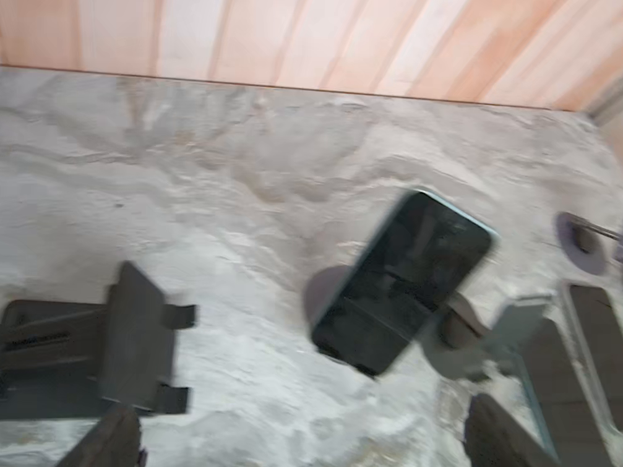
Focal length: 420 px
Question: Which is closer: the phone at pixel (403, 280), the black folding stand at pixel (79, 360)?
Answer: Of the two, the phone at pixel (403, 280) and the black folding stand at pixel (79, 360), the one nearest the camera is the black folding stand.

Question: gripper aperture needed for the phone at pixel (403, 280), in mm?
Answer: From the image, the width of the phone at pixel (403, 280) is estimated at 68 millimetres.

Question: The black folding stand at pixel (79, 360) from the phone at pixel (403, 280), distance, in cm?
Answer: Measured in 3D, the distance from the black folding stand at pixel (79, 360) to the phone at pixel (403, 280) is 20.6 centimetres.

